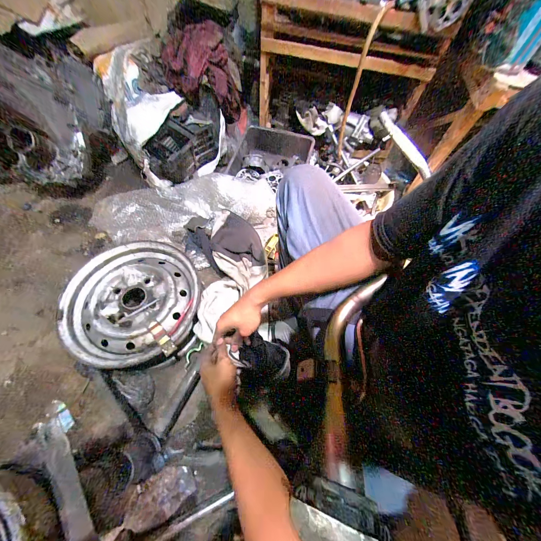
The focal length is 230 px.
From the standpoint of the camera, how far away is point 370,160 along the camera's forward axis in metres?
1.011

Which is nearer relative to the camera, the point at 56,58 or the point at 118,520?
the point at 118,520

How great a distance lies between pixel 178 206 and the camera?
0.915 m

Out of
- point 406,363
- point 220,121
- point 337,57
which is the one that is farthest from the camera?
point 220,121

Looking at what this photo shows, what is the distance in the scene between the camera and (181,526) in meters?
0.505

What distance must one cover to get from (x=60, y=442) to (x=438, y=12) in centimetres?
148.4

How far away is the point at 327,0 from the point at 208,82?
0.403 m

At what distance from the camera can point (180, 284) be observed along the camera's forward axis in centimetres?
66.4

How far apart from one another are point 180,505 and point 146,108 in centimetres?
115.9

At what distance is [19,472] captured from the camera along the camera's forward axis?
0.498 meters

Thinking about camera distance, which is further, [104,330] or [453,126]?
[453,126]

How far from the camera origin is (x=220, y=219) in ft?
2.716

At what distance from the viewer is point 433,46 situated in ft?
2.244

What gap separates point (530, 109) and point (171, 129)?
92.4cm

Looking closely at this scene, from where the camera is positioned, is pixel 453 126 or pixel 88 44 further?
pixel 88 44

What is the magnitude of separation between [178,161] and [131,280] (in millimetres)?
525

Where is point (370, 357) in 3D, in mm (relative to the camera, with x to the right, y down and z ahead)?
(168, 147, 386)

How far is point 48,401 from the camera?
2.030 ft

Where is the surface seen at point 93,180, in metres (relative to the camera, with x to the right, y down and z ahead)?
(-0.673, -0.343, 0.873)

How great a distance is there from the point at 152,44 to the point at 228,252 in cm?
73.9

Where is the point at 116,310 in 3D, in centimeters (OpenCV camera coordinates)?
(-41.1, 10.8, 61.3)

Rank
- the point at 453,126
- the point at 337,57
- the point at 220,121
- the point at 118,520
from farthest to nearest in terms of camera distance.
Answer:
the point at 220,121 > the point at 337,57 > the point at 453,126 > the point at 118,520

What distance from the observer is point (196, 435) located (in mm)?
503
